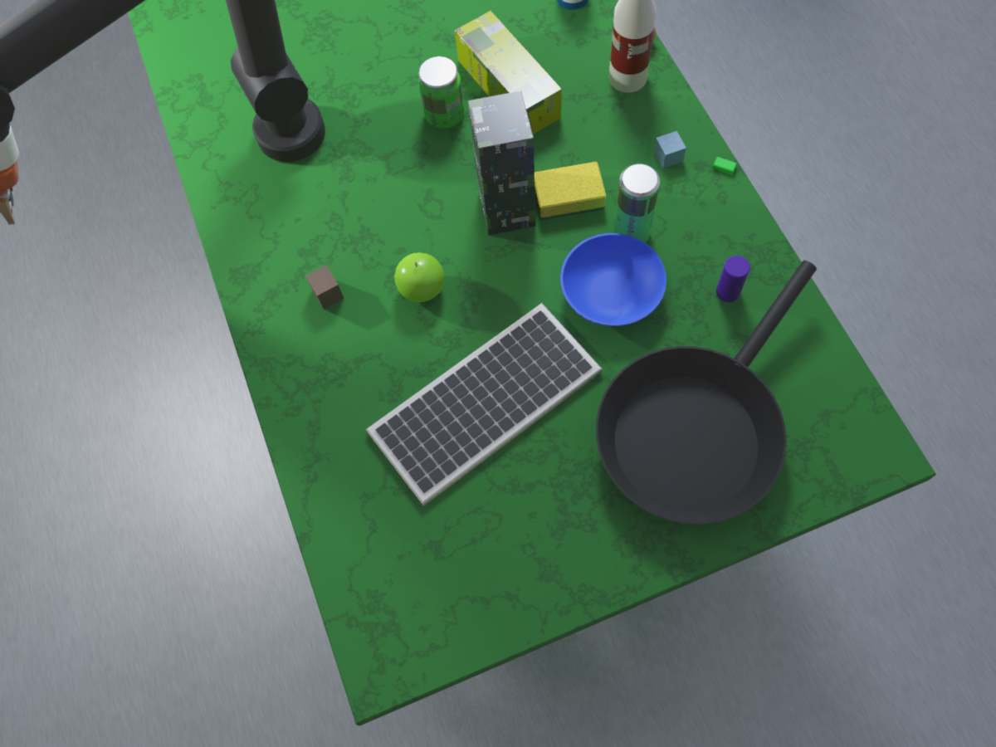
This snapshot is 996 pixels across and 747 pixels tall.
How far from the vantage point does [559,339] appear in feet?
4.128

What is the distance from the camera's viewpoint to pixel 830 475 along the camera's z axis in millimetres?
1180

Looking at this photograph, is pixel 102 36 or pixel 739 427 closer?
pixel 739 427

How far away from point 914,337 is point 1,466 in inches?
75.06

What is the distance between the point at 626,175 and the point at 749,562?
864 millimetres

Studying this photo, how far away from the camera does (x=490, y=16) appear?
1429mm

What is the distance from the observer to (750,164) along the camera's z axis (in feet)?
6.866

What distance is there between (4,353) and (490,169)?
52.98 inches

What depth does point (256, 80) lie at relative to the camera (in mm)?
1280

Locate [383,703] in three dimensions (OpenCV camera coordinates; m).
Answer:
(-0.137, 0.395, 1.097)

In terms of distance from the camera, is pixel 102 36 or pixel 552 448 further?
pixel 102 36

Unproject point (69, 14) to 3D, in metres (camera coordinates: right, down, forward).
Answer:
(-0.497, -0.416, 1.063)

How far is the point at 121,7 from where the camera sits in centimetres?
108.1

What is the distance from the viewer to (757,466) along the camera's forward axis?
1.182m

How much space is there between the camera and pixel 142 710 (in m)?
1.686

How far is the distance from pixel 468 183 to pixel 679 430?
19.45 inches

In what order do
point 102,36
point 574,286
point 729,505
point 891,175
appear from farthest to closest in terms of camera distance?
point 102,36 → point 891,175 → point 574,286 → point 729,505

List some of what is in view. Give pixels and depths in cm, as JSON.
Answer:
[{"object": "box", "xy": [508, 68], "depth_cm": 138.6}]
